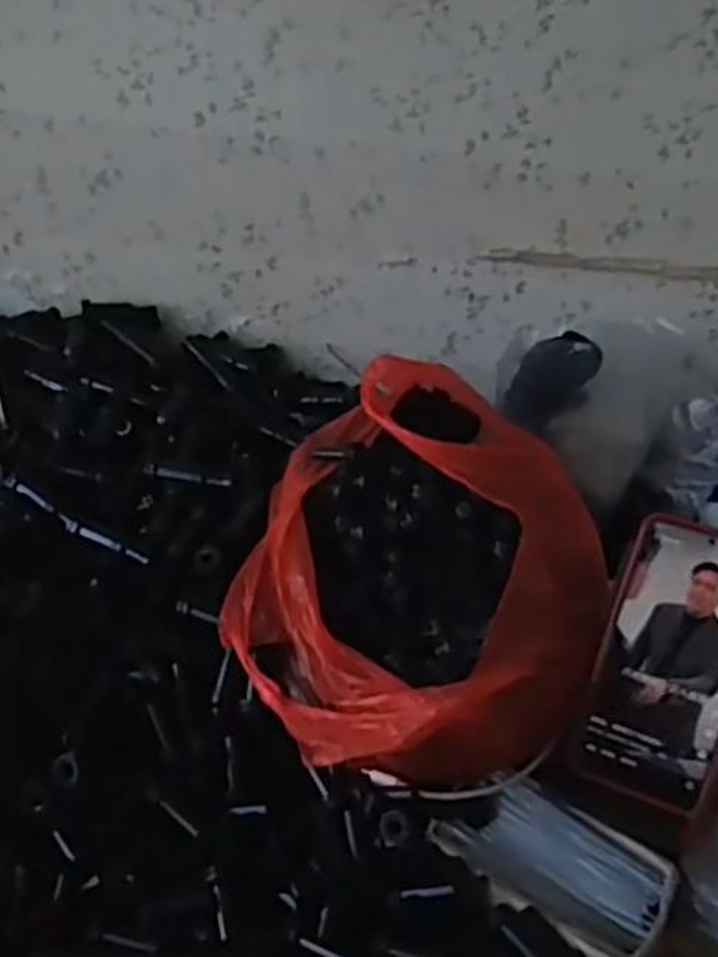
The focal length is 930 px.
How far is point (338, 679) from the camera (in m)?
0.55
